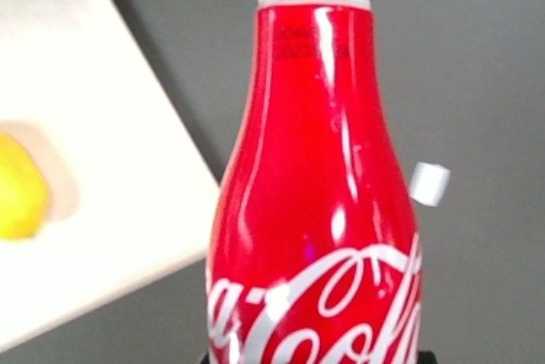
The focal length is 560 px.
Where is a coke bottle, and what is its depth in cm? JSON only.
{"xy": [314, 259], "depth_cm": 10.7}
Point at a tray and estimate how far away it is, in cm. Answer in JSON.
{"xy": [7, 56], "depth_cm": 36.9}
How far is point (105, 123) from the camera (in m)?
0.384
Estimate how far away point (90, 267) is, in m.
0.413
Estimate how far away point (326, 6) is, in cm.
11.4
